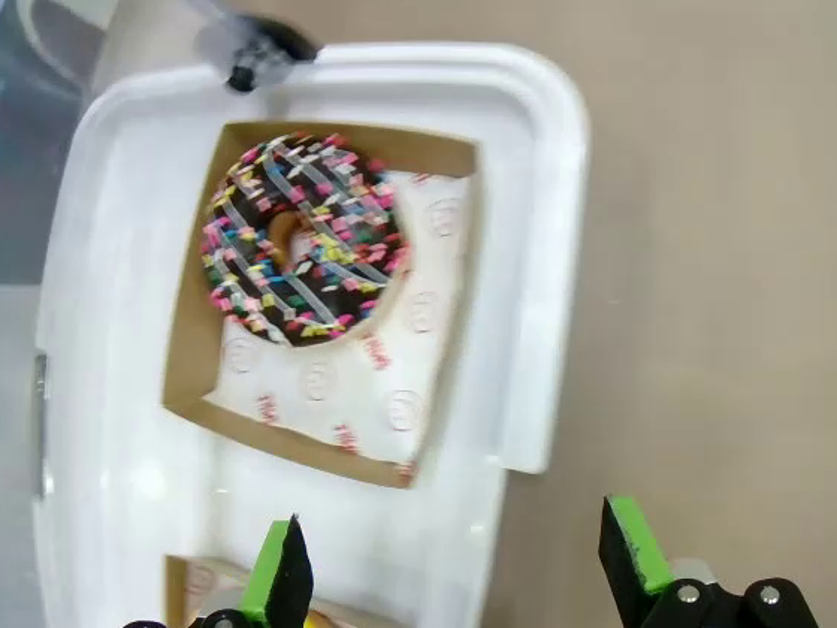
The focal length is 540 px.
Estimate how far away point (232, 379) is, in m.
0.26
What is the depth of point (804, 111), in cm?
20.3
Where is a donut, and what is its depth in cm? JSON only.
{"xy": [302, 238], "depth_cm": 22.2}
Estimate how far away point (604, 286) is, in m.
0.23
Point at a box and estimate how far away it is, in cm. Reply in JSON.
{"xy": [405, 151], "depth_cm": 22.6}
